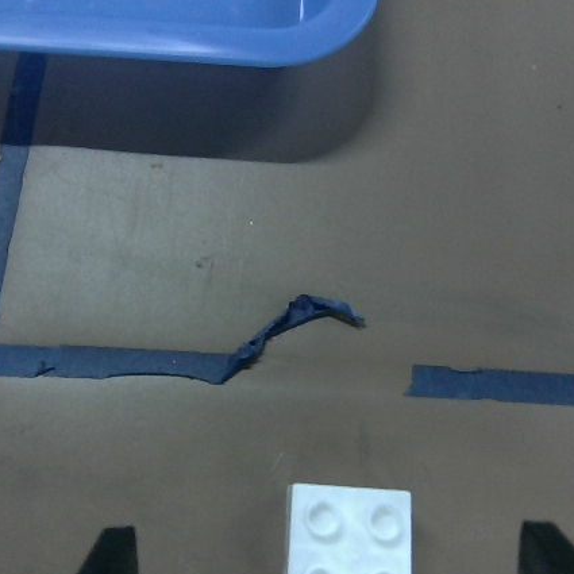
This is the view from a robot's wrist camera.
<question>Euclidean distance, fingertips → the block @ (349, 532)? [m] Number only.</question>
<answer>0.008</answer>
